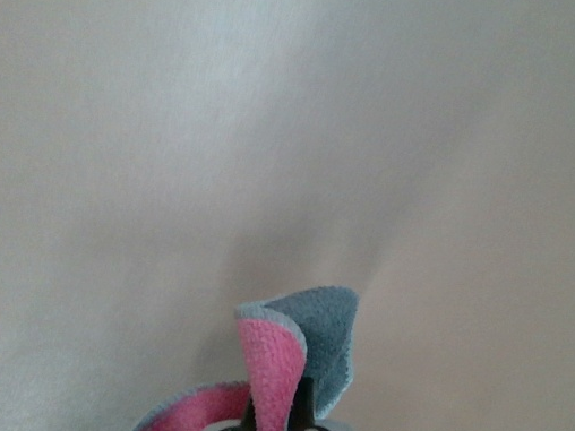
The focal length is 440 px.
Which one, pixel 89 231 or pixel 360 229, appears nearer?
pixel 89 231

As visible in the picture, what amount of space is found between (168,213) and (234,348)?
0.087 m

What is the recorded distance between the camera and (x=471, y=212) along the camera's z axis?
273 mm

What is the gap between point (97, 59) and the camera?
0.760 ft

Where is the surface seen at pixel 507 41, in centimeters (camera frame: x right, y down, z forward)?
(13.6, -10.8, 26.7)

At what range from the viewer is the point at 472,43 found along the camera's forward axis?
0.865 feet

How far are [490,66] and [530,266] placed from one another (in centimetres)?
13.3

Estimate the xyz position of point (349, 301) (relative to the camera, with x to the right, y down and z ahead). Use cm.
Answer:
(3.0, 4.2, 20.9)

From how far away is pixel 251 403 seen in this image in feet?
0.461

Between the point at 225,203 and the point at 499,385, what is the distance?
223mm

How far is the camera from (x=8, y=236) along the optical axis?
0.232m

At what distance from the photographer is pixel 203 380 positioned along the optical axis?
0.254m

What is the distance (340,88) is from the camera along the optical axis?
253mm

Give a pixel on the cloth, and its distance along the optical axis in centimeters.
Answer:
(293, 345), 15.1 centimeters

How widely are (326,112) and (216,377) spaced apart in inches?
6.56

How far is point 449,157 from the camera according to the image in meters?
0.267

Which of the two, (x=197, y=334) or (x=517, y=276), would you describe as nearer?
(x=197, y=334)
